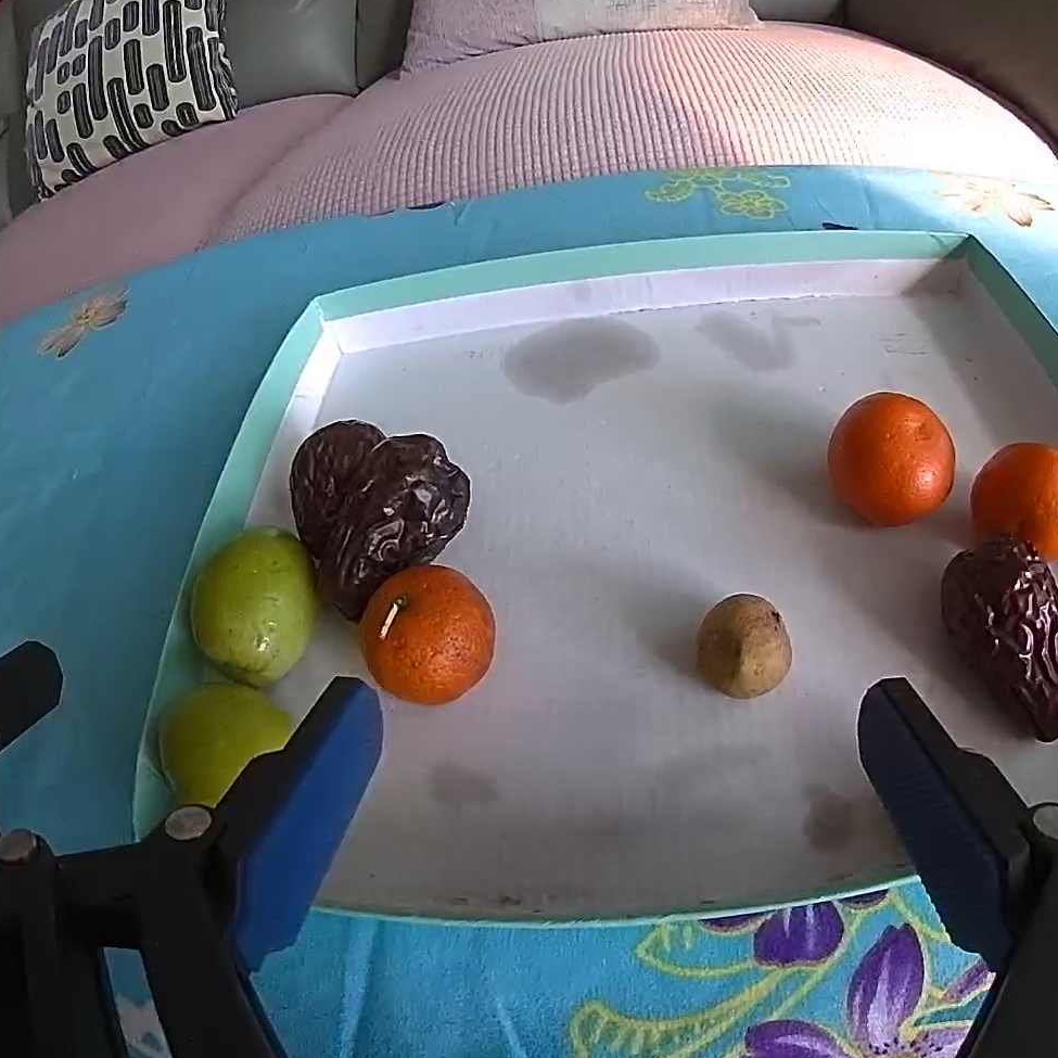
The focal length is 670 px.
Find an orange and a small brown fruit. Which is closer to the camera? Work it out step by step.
Orange: at (892, 451), depth ≈ 17.2 cm
Small brown fruit: at (741, 638), depth ≈ 15.1 cm
Depths: 15.1 < 17.2
Answer: small brown fruit
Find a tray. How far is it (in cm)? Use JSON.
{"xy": [639, 408], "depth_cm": 23.3}
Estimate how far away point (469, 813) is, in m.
0.151
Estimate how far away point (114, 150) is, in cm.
62.9
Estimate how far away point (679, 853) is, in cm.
14.1
